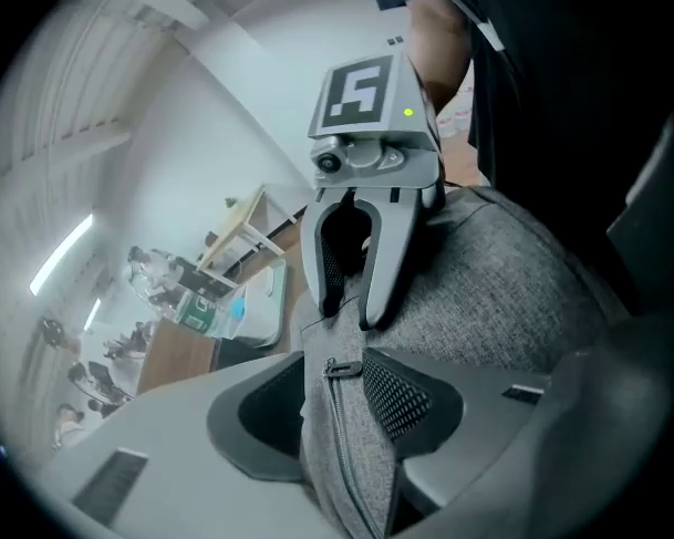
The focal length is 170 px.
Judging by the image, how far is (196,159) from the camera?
155.0 centimetres

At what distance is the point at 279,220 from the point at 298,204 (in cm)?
40.5

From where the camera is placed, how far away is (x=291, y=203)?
7.503 ft

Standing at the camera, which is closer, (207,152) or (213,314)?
(213,314)

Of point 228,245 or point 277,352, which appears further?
point 228,245

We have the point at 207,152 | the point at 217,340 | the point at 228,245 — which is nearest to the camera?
the point at 217,340

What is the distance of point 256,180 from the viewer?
1.96 meters

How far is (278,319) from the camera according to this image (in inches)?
13.74

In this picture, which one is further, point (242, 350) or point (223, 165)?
point (223, 165)

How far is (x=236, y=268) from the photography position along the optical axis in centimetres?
297.1

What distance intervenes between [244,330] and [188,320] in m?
0.15

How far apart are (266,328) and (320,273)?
0.27 m

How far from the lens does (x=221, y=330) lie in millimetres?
339

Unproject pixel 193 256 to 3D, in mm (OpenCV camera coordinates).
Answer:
(-2758, -239, 2607)

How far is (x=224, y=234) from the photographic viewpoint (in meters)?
1.57

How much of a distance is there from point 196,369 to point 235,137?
7.929 feet

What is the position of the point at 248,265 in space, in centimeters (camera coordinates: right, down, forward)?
(-153.2, -7.1, 268.7)

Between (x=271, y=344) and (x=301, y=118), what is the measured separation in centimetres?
204.8

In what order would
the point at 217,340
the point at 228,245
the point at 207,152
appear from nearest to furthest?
the point at 217,340 < the point at 207,152 < the point at 228,245

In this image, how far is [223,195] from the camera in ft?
6.54

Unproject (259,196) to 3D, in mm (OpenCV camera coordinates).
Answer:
(-943, -887, 1818)

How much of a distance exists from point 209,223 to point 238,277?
1038 mm

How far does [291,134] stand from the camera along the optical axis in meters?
1.47
